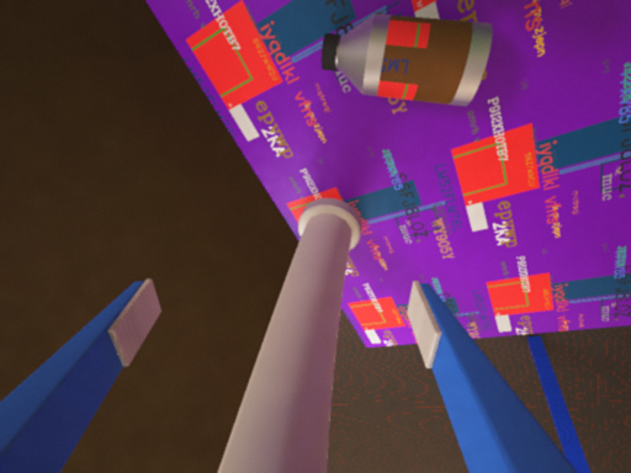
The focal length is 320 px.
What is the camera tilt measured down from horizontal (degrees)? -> 49
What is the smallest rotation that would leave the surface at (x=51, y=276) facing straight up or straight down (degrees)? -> 90
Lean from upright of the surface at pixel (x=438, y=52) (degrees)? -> 65
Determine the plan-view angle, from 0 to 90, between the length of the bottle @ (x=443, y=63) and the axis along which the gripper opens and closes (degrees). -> 2
